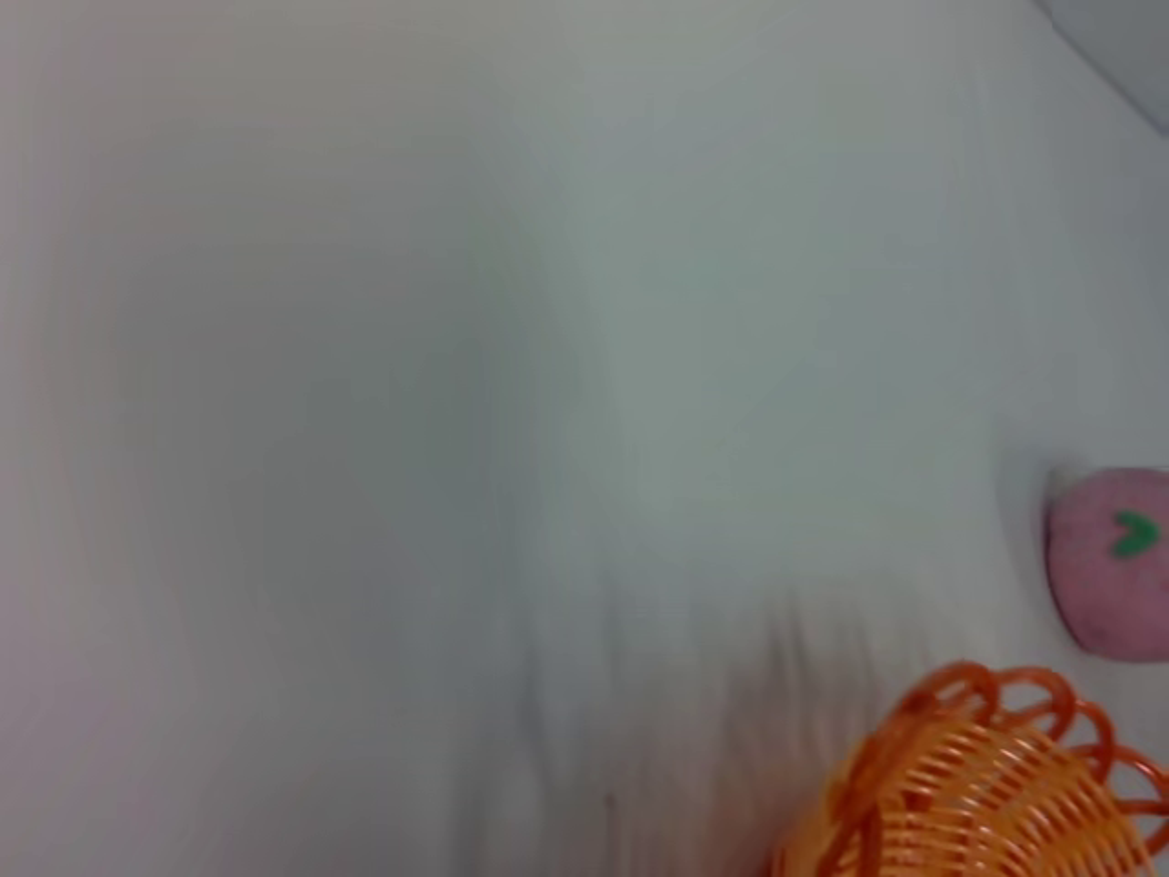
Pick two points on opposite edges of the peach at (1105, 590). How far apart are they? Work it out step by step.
True size ≈ 5.7 cm
Edge pixels: (1105, 468), (1105, 656)
Size in pixels = 656 - 468 = 188 px
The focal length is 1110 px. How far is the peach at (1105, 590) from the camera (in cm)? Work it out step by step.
Depth = focal length * true size / size in pixels = 1110 * 5.7 / 188 = 33.7 cm
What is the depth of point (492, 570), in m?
0.186
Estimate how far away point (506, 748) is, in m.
0.178
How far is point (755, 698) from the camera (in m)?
0.227
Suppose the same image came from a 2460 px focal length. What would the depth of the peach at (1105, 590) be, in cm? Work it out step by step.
Depth = focal length * true size / size in pixels = 2460 * 5.7 / 188 = 74.6 cm
